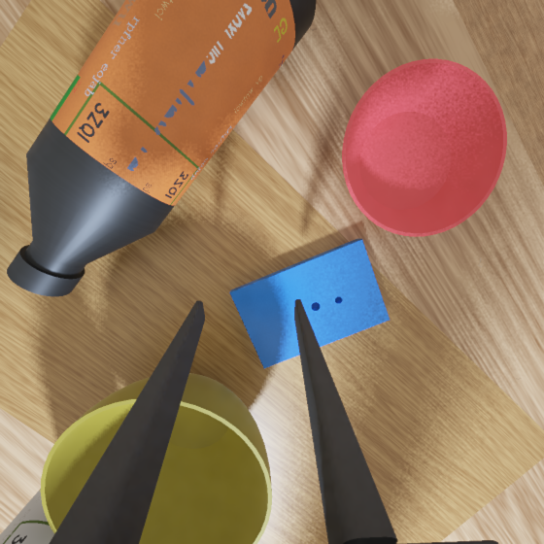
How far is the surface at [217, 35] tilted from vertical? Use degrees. 61
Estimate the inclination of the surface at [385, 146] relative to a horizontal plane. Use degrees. 0
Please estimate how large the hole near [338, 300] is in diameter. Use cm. 0.5
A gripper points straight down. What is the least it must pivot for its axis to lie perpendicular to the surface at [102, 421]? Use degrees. 66
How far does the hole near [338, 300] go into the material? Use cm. 0.6
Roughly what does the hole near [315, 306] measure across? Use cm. 0.6
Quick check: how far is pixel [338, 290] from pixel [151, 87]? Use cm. 14.6
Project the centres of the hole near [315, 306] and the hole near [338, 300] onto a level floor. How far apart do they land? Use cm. 1.6
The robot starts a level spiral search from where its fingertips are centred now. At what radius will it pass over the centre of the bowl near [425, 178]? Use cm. 13.3
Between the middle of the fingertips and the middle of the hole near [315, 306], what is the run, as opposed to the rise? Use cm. 4.5
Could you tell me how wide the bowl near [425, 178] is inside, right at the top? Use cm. 9.0
